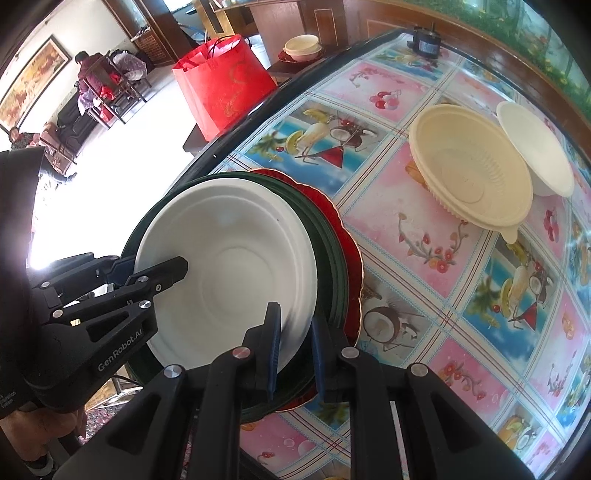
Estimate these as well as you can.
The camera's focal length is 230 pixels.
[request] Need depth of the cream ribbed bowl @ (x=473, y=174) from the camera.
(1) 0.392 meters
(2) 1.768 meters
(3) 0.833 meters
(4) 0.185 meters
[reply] (4)
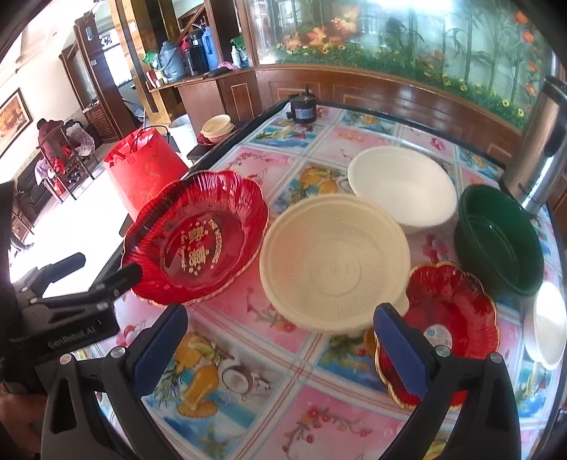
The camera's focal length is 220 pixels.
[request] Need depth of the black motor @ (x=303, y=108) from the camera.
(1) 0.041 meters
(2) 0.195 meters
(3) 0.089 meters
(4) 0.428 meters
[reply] (4)
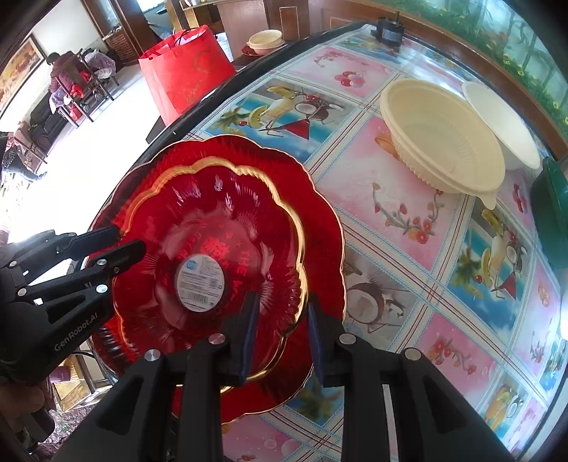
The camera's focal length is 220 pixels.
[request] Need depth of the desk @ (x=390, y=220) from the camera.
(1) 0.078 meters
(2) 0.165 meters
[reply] (2)
